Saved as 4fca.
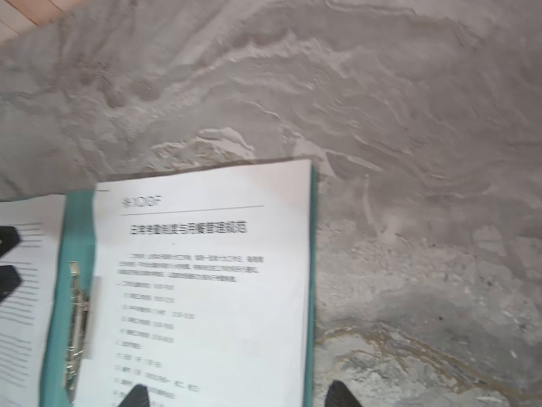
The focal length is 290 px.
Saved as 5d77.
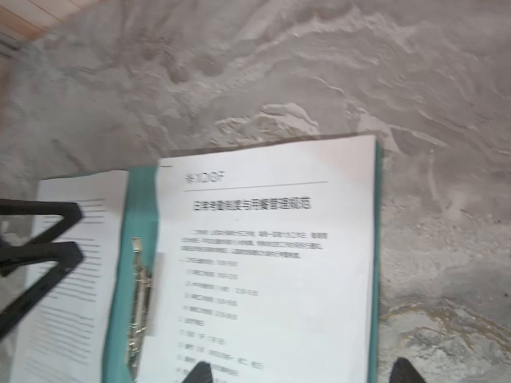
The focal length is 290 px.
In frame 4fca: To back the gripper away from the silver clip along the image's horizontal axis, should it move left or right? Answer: right
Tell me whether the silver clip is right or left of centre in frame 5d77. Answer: left
